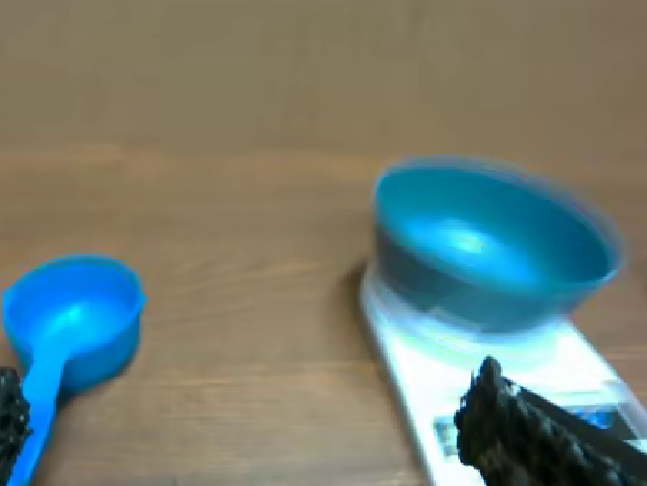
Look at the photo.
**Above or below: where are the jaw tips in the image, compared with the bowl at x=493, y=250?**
below

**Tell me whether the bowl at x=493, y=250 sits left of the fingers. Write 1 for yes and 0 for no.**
0

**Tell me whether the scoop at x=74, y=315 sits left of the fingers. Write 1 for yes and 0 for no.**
1

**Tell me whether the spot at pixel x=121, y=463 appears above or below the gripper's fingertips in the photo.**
below

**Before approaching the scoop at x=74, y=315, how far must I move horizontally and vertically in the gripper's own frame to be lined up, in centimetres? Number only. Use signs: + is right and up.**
-13, -14

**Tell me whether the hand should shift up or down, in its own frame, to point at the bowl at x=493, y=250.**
down

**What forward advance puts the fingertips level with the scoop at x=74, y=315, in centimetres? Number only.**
21

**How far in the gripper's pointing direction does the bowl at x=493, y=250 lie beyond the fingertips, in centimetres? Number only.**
28

